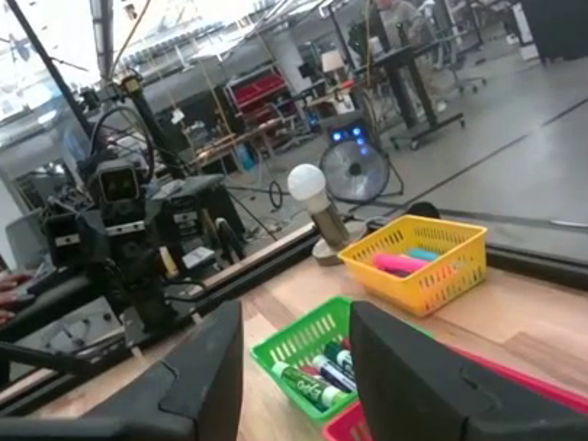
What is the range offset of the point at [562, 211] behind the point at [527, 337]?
2.05 m

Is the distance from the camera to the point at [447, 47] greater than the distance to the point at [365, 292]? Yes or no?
yes

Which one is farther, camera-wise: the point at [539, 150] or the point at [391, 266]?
the point at [539, 150]

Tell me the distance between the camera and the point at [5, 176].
3.91 m

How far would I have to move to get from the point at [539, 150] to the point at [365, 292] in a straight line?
3.25 m

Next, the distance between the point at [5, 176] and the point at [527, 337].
4.47 m

